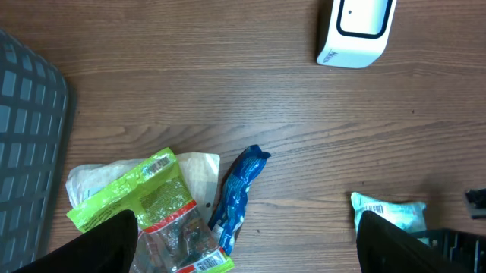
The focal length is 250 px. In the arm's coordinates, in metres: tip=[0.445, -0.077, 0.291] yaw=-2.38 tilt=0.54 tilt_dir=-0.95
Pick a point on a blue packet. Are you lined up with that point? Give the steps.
Blue packet: pixel (228, 217)
Spot straight below the gripper: (226, 172)
Gap right in the picture ≈ 0.003 m
Gap up in the picture ≈ -0.061 m
Picture right, in the arm's axes = (cos(yaw), sin(yaw)) = (cos(-2.38), sin(-2.38)) = (-0.724, -0.690)
Picture up, in the arm's axes = (-sin(yaw), cos(yaw)) = (0.690, -0.724)
Move = gap right * picture right + gap up * picture up = 0.003 * (-0.724, -0.690) + (-0.061) * (0.690, -0.724) = (-0.044, 0.042) m
Goal = tip + move = (0.445, -0.077) + (-0.044, 0.042) = (0.401, -0.035) m
Length of the move = sqrt((-0.044)^2 + 0.042^2) = 0.061 m
Lined up (within 0.02 m)? 0.061 >= 0.02, so no
